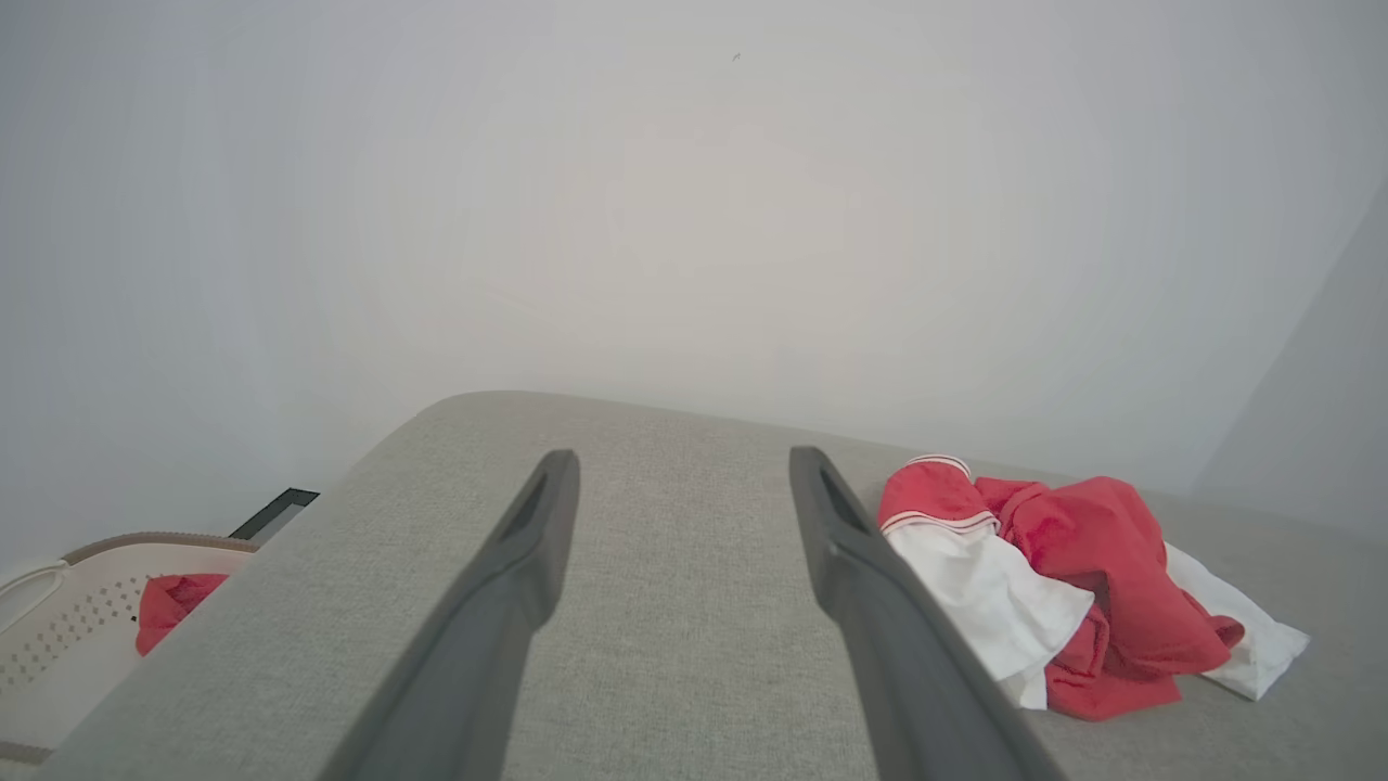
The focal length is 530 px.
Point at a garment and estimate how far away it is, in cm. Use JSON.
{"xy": [1014, 611], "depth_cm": 26.2}
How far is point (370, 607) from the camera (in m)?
0.289
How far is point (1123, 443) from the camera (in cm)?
71.8
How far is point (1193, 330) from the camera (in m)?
0.649
